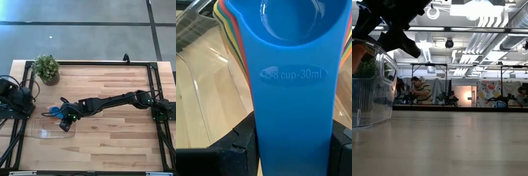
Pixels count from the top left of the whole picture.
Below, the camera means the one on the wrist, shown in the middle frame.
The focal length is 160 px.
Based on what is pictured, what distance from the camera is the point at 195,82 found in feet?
1.082

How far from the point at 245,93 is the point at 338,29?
0.220 meters

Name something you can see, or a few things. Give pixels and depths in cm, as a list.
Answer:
- blue cup [294, 93]: 6.8 cm

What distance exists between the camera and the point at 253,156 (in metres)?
0.072

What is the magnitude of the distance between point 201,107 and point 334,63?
0.949 ft

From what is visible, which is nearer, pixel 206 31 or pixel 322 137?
pixel 322 137

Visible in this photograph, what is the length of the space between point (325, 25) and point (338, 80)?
0.165 meters

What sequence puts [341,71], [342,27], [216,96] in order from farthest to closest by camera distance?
[216,96] → [341,71] → [342,27]

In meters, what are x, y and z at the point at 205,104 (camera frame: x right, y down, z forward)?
(-0.110, 0.031, 0.304)

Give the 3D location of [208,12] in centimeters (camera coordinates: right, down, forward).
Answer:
(-10.8, -14.9, 31.7)

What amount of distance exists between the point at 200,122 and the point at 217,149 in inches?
11.35

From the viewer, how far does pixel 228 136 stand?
67 mm

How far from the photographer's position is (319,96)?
0.067 meters

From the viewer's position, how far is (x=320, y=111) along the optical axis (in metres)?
0.069

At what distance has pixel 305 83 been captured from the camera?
6.6 cm

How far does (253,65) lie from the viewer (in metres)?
0.069

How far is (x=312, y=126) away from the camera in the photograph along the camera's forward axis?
2.82 inches

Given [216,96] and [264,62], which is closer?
[264,62]
